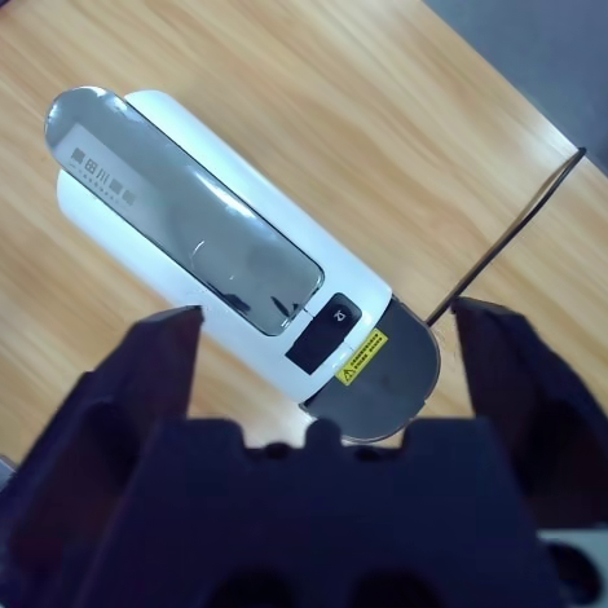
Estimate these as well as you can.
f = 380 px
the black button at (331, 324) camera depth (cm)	22
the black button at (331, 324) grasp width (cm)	2
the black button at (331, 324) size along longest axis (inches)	2
